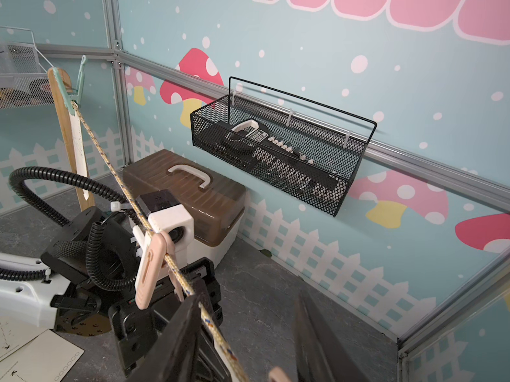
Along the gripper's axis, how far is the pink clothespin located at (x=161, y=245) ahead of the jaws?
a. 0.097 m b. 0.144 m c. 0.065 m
c. 0.065 m

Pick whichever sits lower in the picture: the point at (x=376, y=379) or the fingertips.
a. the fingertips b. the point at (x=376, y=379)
b. the point at (x=376, y=379)

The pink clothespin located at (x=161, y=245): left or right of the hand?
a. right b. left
b. left

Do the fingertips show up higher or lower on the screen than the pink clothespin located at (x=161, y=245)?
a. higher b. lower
b. lower

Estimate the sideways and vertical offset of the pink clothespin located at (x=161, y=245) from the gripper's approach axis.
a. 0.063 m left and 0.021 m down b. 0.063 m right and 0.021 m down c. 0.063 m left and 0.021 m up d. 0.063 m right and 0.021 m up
a. 0.063 m left and 0.021 m down

